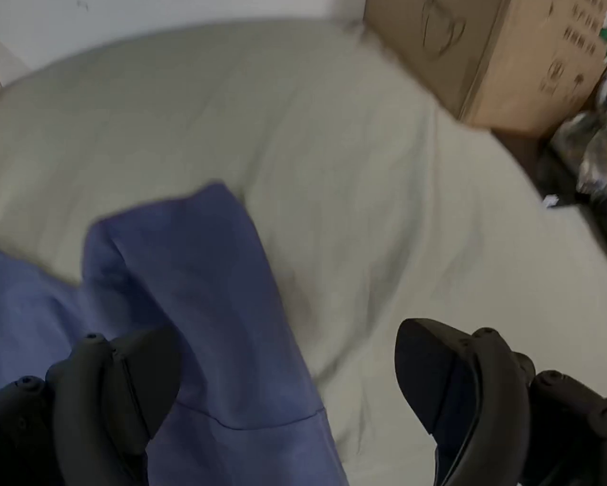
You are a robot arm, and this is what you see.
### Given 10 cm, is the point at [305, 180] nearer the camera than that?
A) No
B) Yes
A

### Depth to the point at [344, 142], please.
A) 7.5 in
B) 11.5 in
B

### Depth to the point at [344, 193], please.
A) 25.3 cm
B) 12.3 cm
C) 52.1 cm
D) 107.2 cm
A

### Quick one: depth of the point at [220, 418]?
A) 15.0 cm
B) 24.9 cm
A

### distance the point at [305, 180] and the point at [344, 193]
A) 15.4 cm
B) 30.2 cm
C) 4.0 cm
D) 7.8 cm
C

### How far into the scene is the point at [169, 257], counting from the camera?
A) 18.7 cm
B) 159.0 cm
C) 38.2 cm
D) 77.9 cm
A

